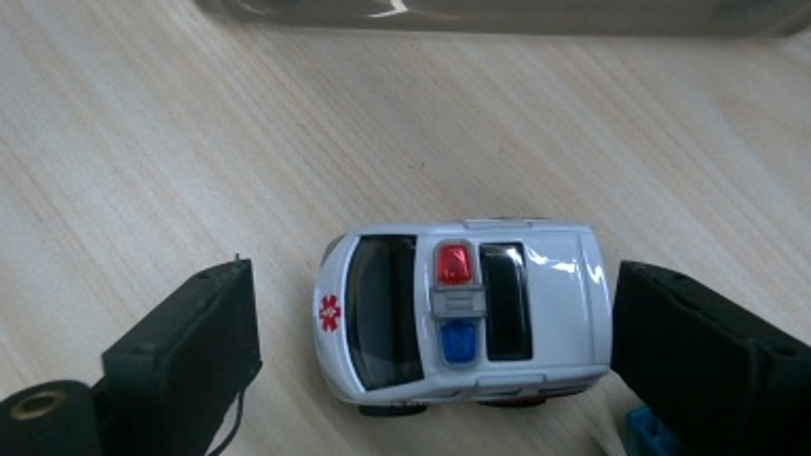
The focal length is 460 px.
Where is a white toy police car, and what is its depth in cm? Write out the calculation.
Position in the image: (461, 305)
Endpoints: (316, 324), (609, 305)
Size in the image = sqrt((609 - 316)^2 + (324 - 305)^2) = 294 px
Physical size ≈ 5.8 cm
Depth = focal length * physical size / size in the image = 460 * 5.8 / 294 = 9.1 cm
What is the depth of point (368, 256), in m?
0.095
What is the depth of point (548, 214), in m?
0.125
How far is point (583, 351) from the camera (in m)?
0.084
